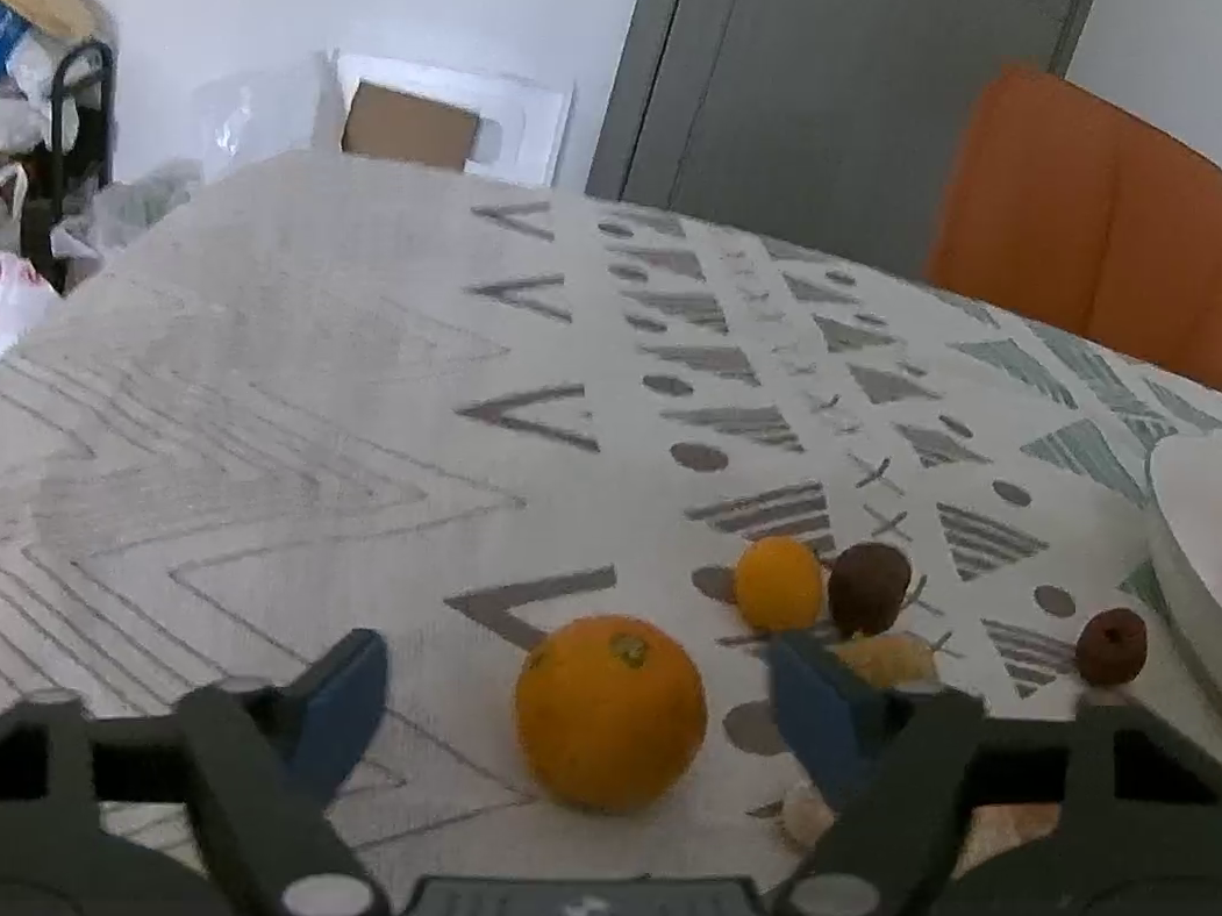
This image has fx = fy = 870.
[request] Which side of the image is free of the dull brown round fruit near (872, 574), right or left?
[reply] left
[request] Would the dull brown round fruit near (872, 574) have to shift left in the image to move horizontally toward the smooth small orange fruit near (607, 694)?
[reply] yes
